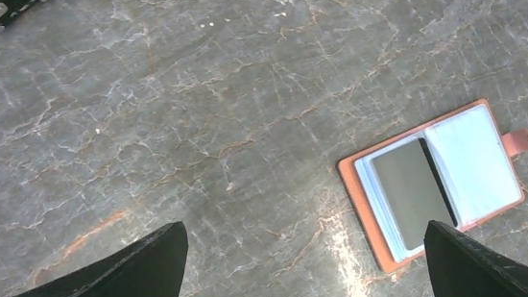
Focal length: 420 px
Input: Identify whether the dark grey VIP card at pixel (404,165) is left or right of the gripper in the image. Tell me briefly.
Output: Right.
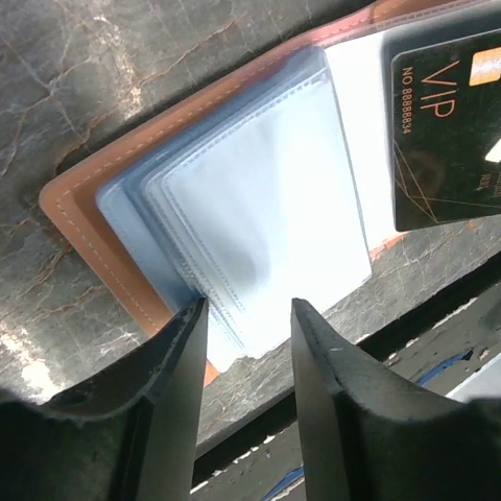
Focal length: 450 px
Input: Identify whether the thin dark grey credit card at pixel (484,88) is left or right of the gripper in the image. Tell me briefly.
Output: Right.
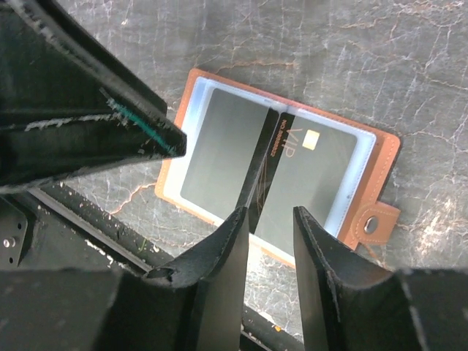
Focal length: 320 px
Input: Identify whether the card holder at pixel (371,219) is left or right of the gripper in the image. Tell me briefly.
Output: Right.
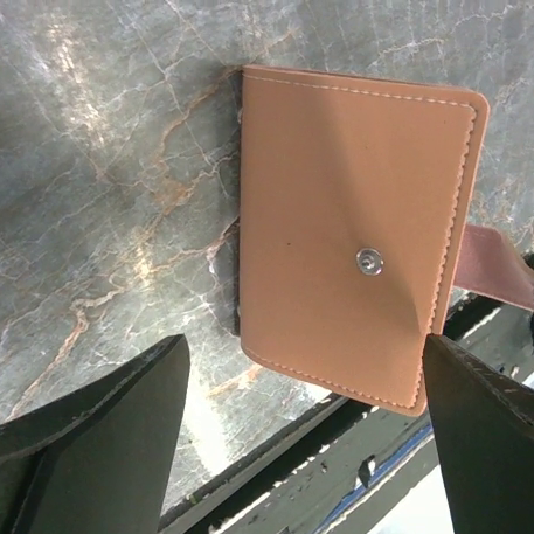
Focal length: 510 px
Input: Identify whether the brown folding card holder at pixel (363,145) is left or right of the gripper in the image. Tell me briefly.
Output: Right.
